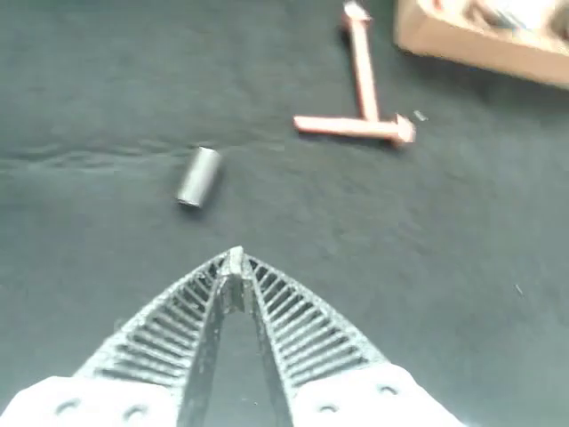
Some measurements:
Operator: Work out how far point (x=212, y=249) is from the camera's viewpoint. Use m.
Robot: 0.238 metres or so.
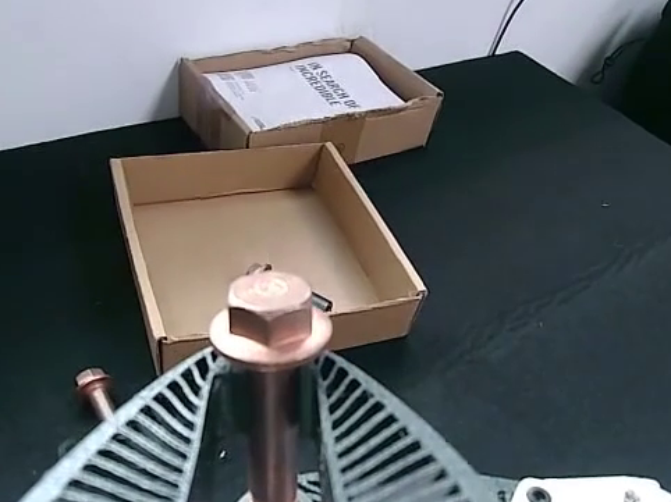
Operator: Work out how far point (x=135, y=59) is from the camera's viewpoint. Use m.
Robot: 0.471 metres or so.
